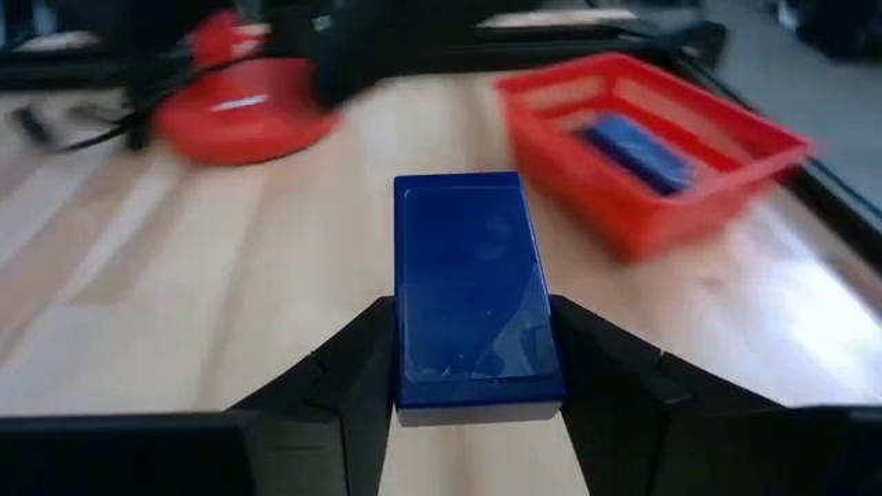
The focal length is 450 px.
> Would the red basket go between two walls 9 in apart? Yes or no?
yes
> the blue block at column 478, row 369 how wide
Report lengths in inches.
1.3 in
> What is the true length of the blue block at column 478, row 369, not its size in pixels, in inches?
2.4 in
